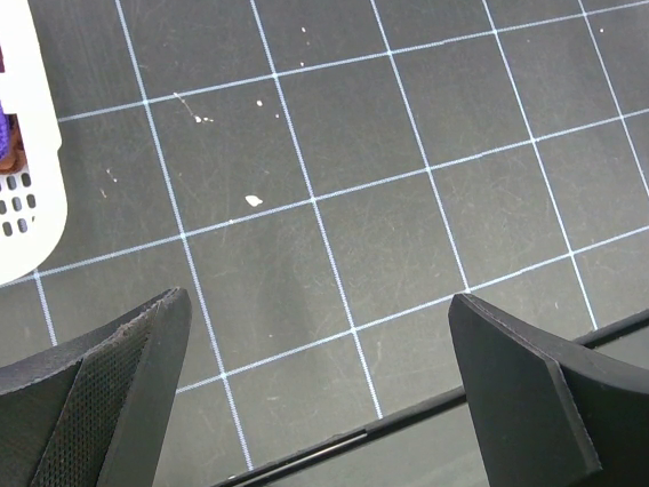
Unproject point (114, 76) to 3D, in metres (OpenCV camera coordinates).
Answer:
(-0.161, -0.128, 0.345)

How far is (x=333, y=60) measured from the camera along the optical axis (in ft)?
1.245

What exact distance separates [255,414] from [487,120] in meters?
0.315

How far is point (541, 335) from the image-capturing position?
0.101 m

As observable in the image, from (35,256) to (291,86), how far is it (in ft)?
0.756

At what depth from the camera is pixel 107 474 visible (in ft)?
0.307

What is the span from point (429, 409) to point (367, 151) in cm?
21.5

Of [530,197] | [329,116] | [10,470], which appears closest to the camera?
[10,470]

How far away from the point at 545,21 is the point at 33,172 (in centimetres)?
44.7

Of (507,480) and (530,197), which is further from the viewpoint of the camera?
(530,197)

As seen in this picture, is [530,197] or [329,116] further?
[530,197]

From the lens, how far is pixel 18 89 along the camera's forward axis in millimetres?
235

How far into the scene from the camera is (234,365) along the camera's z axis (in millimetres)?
332

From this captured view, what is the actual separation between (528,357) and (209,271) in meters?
0.277

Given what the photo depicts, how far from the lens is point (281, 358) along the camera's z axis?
1.111ft

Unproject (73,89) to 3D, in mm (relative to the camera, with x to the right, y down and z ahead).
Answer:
(-189, -116, 338)

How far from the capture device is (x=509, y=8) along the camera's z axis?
1.376 ft

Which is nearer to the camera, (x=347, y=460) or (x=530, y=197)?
(x=347, y=460)

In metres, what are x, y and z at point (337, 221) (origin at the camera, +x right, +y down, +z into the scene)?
(0.011, -0.018, 0.361)

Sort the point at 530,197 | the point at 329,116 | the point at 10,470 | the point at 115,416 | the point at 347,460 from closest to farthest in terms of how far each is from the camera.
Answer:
the point at 10,470 → the point at 115,416 → the point at 347,460 → the point at 329,116 → the point at 530,197

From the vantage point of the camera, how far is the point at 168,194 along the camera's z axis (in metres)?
0.340

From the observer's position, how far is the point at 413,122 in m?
0.385
